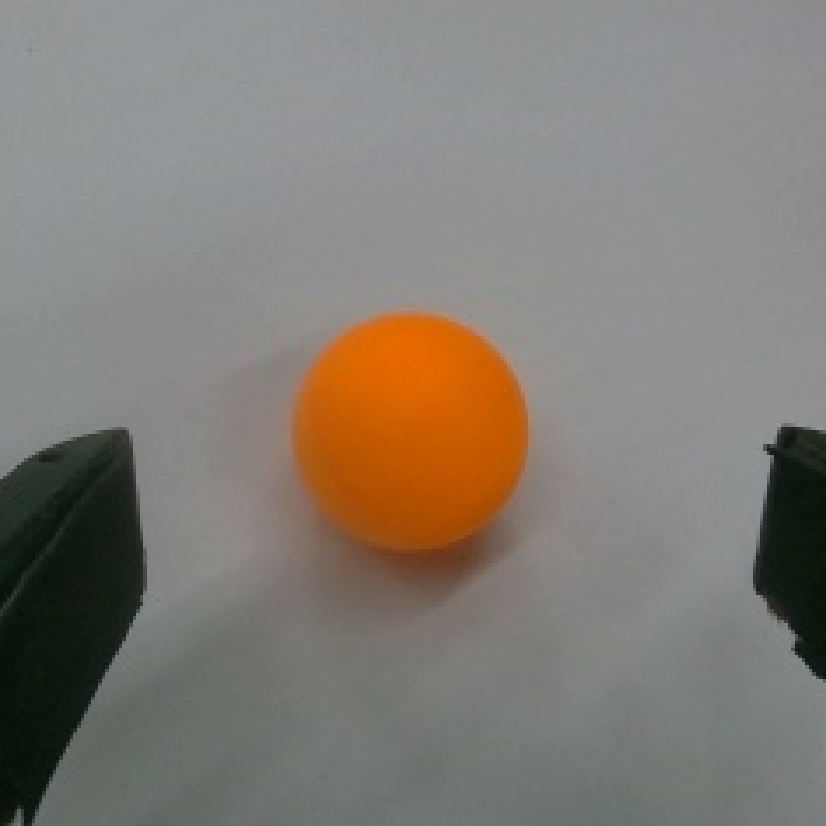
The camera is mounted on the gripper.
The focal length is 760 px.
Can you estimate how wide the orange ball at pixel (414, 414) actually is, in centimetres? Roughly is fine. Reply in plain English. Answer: The real-world width of the orange ball at pixel (414, 414) is close to 4 centimeters.
